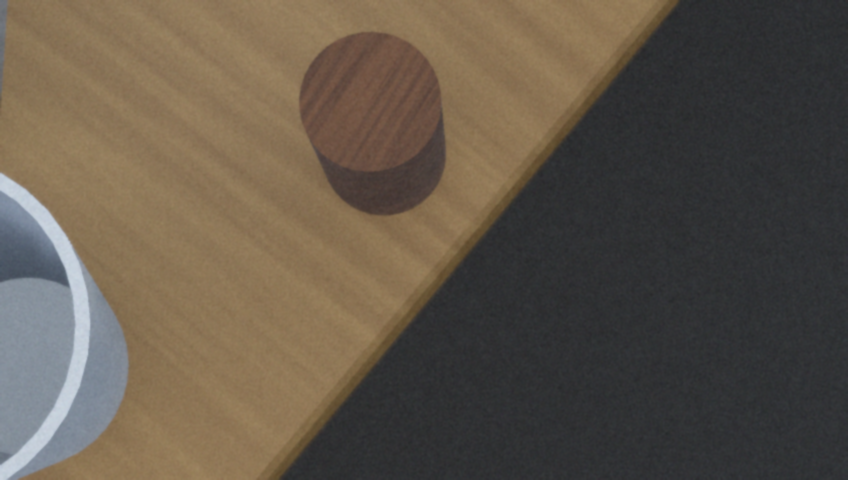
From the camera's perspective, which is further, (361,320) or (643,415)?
(643,415)

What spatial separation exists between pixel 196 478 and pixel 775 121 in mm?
881

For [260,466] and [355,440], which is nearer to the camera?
[260,466]

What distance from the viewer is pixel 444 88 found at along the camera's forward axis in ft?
1.701

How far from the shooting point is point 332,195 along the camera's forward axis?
0.515 meters

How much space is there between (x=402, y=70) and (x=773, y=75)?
914mm

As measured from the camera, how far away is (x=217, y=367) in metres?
0.510

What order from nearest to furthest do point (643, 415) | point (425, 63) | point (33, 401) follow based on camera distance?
point (425, 63)
point (33, 401)
point (643, 415)

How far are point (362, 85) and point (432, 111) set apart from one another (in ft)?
0.056

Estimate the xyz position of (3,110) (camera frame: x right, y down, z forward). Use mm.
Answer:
(-110, -34, 521)

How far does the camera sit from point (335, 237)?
51.4 centimetres

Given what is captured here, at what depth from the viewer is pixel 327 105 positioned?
45.0 cm

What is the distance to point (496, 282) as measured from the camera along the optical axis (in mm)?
1316

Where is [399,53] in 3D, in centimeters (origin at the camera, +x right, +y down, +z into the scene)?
(-0.6, -4.2, 45.1)

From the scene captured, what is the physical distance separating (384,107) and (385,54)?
1.2 centimetres

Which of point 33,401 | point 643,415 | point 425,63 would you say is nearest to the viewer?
point 425,63

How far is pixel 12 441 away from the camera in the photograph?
505mm

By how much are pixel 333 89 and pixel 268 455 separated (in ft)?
0.352

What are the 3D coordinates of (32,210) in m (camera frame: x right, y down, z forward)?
(-0.080, -0.006, 0.408)

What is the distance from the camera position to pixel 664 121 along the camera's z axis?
1.327 m

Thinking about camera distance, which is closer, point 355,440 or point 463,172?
point 463,172

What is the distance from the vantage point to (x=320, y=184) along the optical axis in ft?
1.693

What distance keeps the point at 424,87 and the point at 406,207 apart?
2.54 inches
